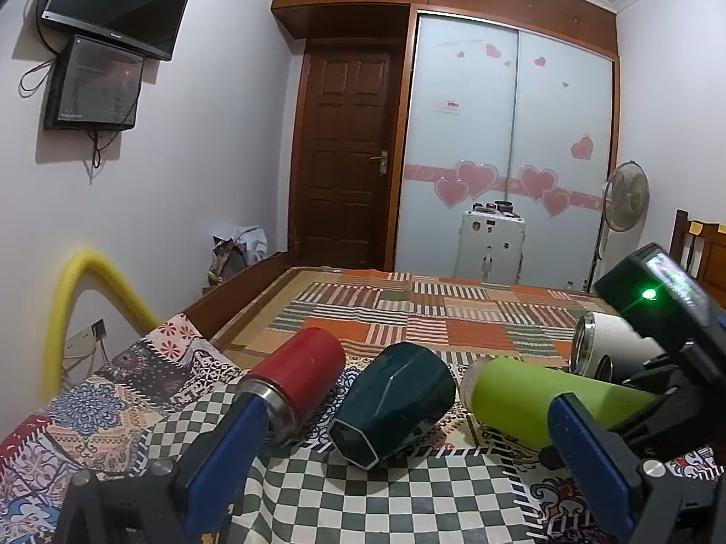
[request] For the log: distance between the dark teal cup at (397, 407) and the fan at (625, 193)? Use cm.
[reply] Roughly 194.3 centimeters
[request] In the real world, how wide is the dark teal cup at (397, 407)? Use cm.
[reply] Roughly 6.5 centimeters
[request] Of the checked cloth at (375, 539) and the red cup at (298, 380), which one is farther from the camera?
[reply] The red cup
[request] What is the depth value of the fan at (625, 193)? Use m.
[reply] Roughly 1.556 meters
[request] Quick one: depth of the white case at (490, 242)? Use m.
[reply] Roughly 1.826 meters
